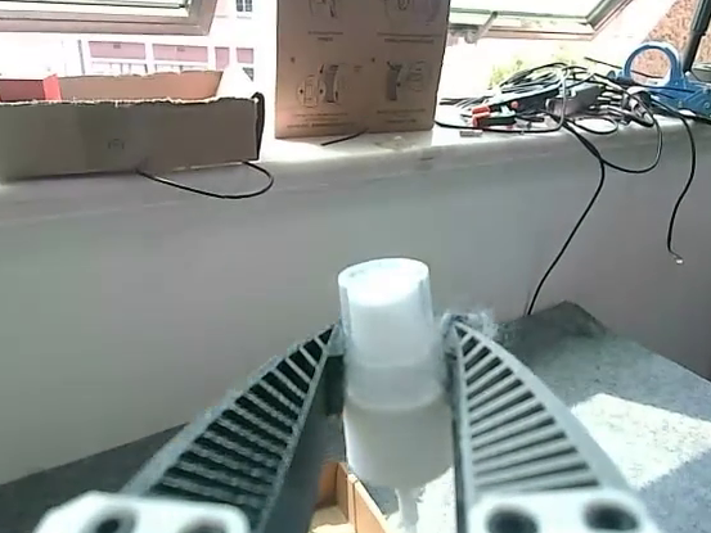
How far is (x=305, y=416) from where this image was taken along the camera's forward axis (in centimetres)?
10.7

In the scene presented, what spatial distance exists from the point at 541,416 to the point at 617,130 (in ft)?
2.51

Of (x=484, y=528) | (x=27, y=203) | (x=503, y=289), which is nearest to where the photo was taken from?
(x=484, y=528)

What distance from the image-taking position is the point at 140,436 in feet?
1.82

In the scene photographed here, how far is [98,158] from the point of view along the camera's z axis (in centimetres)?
42.1

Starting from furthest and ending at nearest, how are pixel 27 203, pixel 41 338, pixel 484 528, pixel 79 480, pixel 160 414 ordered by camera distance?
pixel 160 414, pixel 79 480, pixel 41 338, pixel 27 203, pixel 484 528

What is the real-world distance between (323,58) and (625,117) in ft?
1.52

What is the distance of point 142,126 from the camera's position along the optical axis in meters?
0.42

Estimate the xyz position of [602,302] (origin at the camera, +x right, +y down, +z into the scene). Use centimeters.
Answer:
(39.5, 5.8, 92.6)

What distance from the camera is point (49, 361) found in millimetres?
481

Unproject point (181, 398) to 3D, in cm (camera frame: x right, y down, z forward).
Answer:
(-16.5, 12.6, 56.3)

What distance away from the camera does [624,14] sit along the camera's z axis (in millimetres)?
1323

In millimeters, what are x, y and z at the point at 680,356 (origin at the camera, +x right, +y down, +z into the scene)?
(651, 180, 1158)

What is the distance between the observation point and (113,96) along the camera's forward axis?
544 mm

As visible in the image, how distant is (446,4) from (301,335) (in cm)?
38.7

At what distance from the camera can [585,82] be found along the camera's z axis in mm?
791

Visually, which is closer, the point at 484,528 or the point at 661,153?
the point at 484,528

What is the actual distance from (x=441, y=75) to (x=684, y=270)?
66.5 cm

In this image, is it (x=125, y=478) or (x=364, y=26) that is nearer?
(x=125, y=478)

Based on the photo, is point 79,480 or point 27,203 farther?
point 79,480

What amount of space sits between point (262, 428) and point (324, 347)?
31mm

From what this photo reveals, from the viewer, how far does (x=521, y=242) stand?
754 millimetres
